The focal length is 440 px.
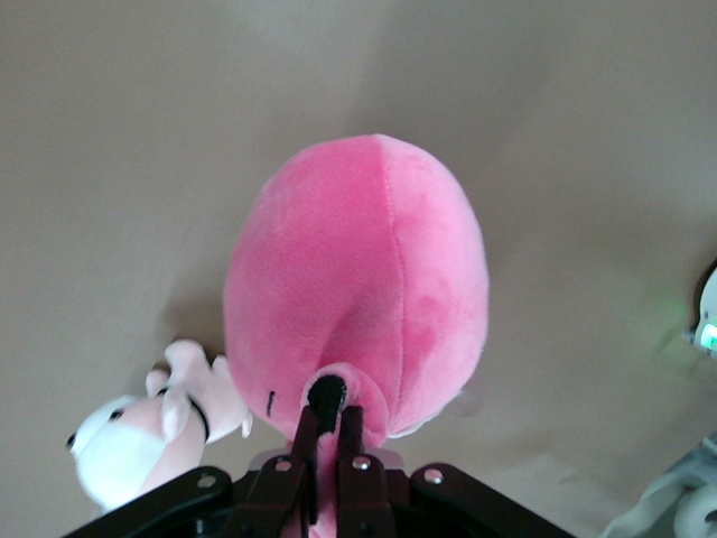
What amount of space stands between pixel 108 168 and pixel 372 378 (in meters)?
0.38

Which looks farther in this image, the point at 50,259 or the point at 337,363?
the point at 50,259

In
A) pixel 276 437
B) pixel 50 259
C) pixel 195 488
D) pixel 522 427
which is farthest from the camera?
pixel 522 427

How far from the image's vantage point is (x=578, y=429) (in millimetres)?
645

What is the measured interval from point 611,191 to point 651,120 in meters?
0.08

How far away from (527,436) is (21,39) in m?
0.75

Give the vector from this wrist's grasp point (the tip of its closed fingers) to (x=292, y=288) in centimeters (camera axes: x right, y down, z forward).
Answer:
(-1.7, -5.2, 1.6)

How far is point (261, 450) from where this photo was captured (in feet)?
1.96

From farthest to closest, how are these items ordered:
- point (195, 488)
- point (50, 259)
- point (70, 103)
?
point (50, 259) > point (70, 103) > point (195, 488)

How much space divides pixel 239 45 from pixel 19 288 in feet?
1.15

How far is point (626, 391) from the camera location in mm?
620

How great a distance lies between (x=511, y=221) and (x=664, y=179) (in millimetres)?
179

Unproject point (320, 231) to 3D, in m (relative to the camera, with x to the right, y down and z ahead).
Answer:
(-0.017, -0.016, 0.178)

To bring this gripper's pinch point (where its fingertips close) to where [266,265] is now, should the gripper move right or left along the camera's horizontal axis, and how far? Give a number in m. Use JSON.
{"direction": "left", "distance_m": 0.029}

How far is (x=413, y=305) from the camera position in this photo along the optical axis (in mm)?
179

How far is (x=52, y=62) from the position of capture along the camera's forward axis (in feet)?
1.23

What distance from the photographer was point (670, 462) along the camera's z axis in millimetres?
699

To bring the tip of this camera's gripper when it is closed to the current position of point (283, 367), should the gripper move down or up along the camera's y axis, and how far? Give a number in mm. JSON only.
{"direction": "up", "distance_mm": 20}

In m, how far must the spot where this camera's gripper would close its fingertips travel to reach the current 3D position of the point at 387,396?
0.03

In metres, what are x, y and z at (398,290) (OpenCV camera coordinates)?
(0.015, 0.008, 0.176)

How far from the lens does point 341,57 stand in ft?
1.30

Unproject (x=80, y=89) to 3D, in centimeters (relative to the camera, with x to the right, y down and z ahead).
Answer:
(-25.3, -16.3, 38.6)

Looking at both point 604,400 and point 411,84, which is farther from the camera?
point 604,400

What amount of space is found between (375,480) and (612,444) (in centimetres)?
71.2

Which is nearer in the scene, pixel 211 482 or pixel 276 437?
pixel 211 482

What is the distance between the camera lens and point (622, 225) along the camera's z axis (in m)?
0.50

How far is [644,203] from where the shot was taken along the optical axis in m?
0.49
